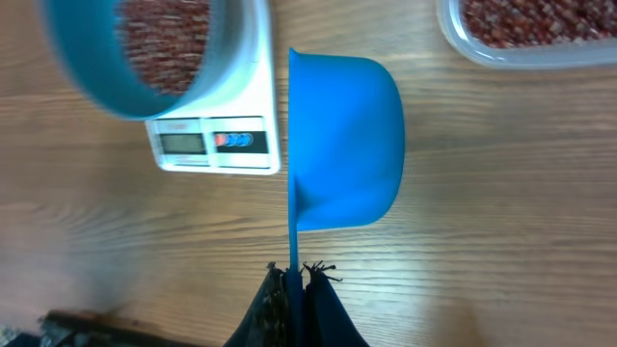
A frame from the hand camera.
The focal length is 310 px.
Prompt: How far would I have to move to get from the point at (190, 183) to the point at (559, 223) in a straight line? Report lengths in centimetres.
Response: Somewhere around 37.9 centimetres.

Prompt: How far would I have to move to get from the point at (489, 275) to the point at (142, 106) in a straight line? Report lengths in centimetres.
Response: Somewhere around 35.9 centimetres.

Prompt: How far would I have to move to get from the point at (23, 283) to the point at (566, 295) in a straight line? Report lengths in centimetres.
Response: Somewhere around 79.2 centimetres.

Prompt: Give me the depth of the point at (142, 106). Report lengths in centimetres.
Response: 27.9 centimetres.

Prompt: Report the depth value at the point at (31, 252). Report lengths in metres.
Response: Its depth is about 0.522 metres.

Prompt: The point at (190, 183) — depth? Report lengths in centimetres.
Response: Its depth is about 38.1 centimetres.

